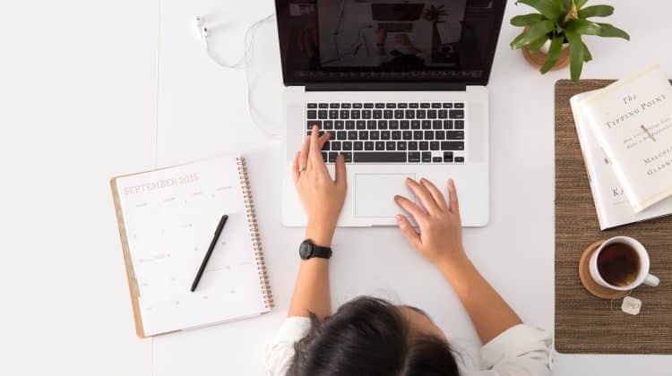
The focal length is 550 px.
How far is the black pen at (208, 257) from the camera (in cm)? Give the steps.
Opposite edges: (225, 214), (192, 292)
True size across the view ~ 13.4 cm
Size in pixels = sqrt((225 - 192)**2 + (292 - 214)**2) = 85 px
Distance = focal length * true size / size in pixels = 550 * 13.4 / 85 = 86.7 cm
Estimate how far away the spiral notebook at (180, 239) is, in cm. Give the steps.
Opposite edges: (174, 165), (205, 325)
True size across the view ~ 26.3 cm
Size in pixels = sqrt((205 - 174)**2 + (325 - 165)**2) = 163 px
Distance = focal length * true size / size in pixels = 550 * 26.3 / 163 = 88.7 cm
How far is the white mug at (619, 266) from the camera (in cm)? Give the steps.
Opposite edges: (591, 277), (658, 278)
True size across the view ~ 9.8 cm
Size in pixels = sqrt((658 - 591)**2 + (278 - 277)**2) = 67 px
Distance = focal length * true size / size in pixels = 550 * 9.8 / 67 = 80.4 cm
